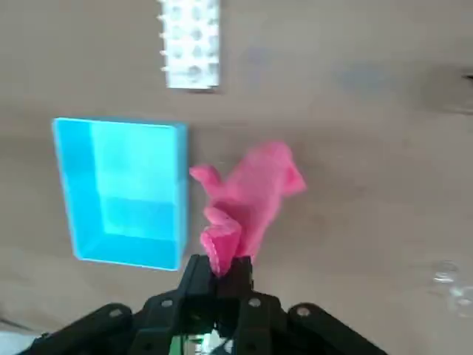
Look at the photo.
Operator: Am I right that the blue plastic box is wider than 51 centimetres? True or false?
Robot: false
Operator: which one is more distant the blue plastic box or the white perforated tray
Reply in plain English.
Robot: Looks like the blue plastic box.
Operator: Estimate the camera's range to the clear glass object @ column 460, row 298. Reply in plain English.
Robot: I'd estimate 69.7 centimetres.
